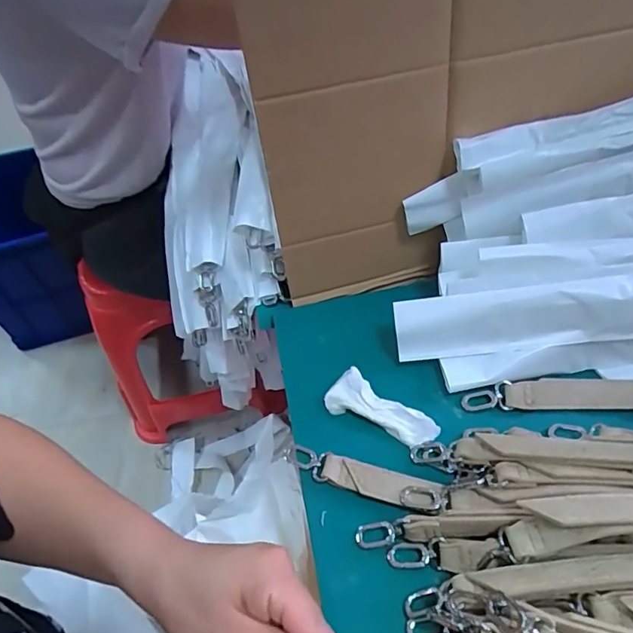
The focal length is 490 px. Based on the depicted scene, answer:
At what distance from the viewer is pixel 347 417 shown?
43.1cm

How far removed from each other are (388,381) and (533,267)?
16.2 cm

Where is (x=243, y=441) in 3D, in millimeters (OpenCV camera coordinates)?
(-185, 315, 1238)

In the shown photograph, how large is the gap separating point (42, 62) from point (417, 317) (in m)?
0.579

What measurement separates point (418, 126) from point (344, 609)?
0.389 metres

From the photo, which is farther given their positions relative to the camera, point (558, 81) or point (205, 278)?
point (205, 278)

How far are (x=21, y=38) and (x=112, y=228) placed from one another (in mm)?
253

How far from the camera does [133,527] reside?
29.7 centimetres

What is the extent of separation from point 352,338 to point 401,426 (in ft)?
0.324

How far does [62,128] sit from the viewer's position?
2.291 feet

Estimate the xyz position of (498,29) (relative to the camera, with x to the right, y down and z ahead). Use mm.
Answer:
(147, -233, 403)

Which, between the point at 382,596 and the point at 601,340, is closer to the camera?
the point at 382,596

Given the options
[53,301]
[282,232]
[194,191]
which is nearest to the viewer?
[282,232]

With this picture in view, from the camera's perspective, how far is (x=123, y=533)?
0.966 feet

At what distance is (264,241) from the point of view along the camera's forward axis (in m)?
0.525

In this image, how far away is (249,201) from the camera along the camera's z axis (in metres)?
0.556

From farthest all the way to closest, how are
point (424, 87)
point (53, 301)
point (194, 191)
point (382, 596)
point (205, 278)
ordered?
point (53, 301) > point (194, 191) > point (205, 278) > point (424, 87) > point (382, 596)

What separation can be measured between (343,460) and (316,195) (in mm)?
234

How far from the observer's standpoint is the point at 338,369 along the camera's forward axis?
0.461 meters

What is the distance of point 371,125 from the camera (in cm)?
40.8

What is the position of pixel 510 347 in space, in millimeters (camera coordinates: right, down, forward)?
(171, 27, 432)

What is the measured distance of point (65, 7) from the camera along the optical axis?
1.804 ft

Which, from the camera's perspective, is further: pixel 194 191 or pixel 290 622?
pixel 194 191
